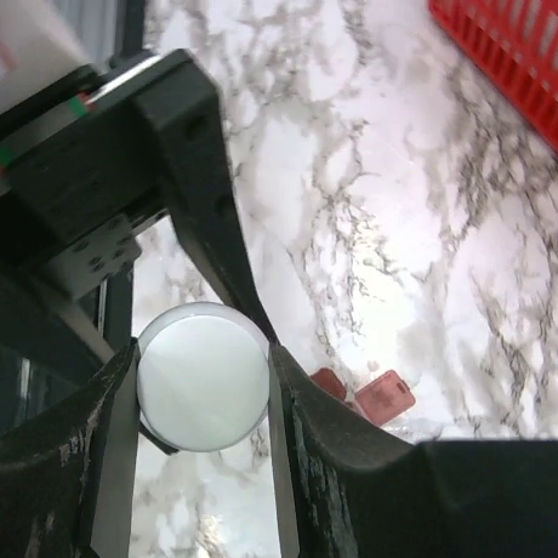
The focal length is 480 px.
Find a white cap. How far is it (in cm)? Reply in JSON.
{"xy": [203, 370], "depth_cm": 13.3}
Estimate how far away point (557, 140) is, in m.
0.37
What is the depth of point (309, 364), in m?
0.38
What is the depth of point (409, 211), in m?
0.40
